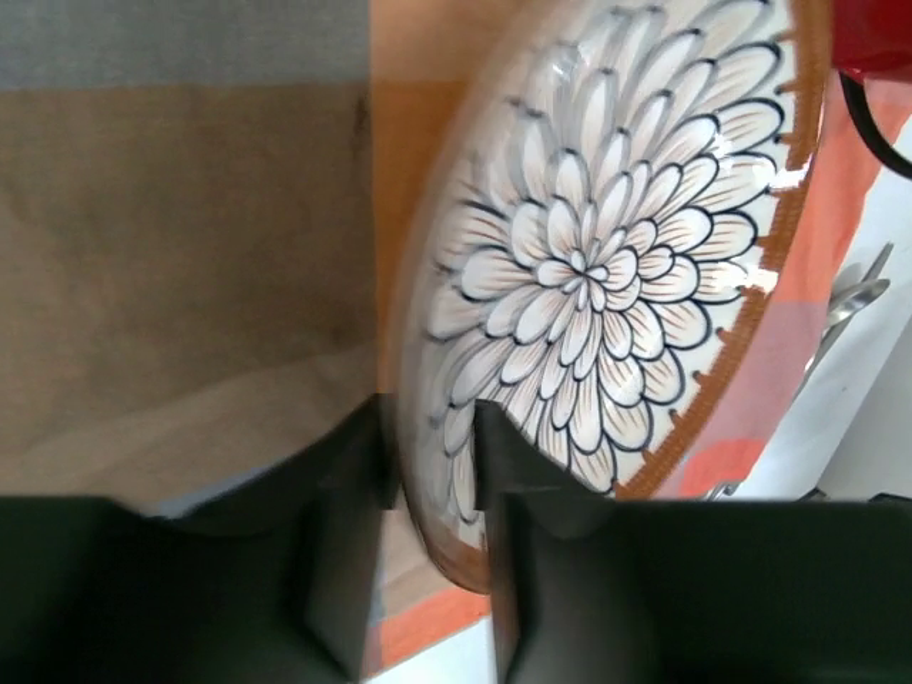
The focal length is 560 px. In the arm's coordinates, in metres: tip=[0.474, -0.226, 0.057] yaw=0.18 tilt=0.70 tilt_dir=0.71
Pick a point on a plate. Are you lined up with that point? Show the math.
Plate: at (606, 224)
Going straight down, the gripper lands at: (423, 400)
Offset right in the picture ~ 0.080 m
Offset up in the picture ~ 0.031 m
Picture right, in the arm's axes = (cos(yaw), sin(yaw)) = (cos(0.18), sin(0.18)) = (0.984, 0.179)
Picture up, in the arm's axes = (-sin(yaw), cos(yaw)) = (-0.179, 0.984)
Move = offset right * picture right + offset up * picture up = 0.080 * (0.984, 0.179) + 0.031 * (-0.179, 0.984) = (0.073, 0.045) m
Target = tip + move = (0.474, -0.226) + (0.073, 0.045) = (0.547, -0.181) m
Length of the move = sqrt(0.073**2 + 0.045**2) = 0.086 m
Lined up (within 0.02 m)? 0.086 >= 0.02, so no
